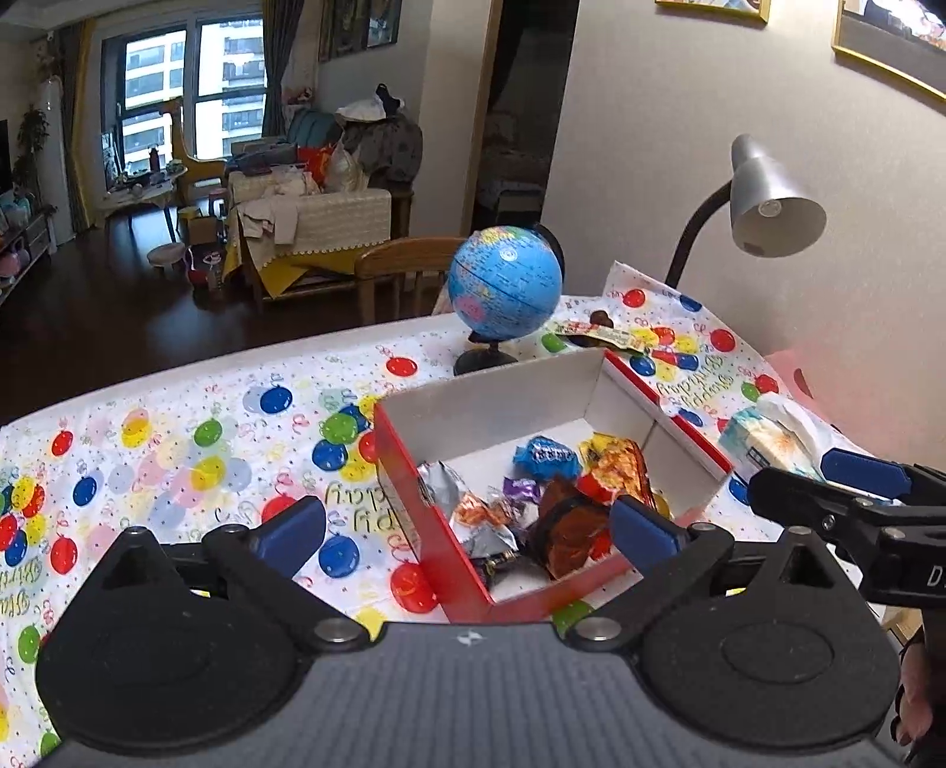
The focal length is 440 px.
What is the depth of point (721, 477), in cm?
38.0
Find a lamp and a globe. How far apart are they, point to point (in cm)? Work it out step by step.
Lamp: at (776, 220), depth ≈ 45.8 cm
Globe: at (504, 283), depth ≈ 47.3 cm
Gap across the image ≈ 39.5 cm
Depth gap = 47.3 − 45.8 = 1.5 cm
Distance = √(gap across the image² + depth gap²) = √(39.5² + 1.5²) = 39.5 cm
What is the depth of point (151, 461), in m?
0.413
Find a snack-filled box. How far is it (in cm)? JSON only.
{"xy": [471, 422], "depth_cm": 46.6}
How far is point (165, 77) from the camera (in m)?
2.772
